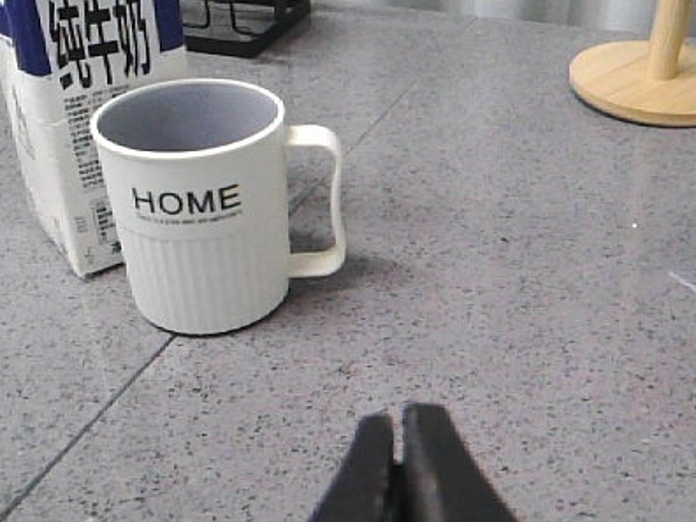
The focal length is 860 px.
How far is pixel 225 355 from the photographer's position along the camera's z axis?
39.2 centimetres

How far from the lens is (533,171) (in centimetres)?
52.8

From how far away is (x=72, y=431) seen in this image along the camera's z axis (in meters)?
0.357

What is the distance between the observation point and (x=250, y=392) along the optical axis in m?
0.371

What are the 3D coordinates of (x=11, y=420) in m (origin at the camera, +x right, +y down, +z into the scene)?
(-0.136, 0.065, 0.363)

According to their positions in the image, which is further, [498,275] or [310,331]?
[498,275]

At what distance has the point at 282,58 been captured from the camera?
2.271ft

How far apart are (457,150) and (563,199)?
0.085 meters

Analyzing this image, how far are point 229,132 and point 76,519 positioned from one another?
0.188m

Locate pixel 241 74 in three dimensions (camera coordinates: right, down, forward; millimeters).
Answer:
(-81, -143, 666)

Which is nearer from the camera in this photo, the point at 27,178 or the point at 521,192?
the point at 27,178

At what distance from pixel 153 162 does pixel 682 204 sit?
0.305m

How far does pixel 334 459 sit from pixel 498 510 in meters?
0.259

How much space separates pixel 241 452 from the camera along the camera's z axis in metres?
0.344

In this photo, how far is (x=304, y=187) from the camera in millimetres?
520

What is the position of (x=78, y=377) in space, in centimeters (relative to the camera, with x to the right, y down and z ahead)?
(-11.7, 5.0, 38.4)

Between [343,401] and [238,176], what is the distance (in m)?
0.104

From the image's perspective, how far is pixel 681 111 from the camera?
1.863 feet

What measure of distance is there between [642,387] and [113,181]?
240 mm

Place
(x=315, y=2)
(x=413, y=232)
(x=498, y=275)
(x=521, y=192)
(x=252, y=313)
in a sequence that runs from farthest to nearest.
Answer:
(x=315, y=2) → (x=521, y=192) → (x=413, y=232) → (x=498, y=275) → (x=252, y=313)

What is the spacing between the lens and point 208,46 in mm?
702

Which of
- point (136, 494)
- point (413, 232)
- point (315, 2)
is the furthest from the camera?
point (315, 2)
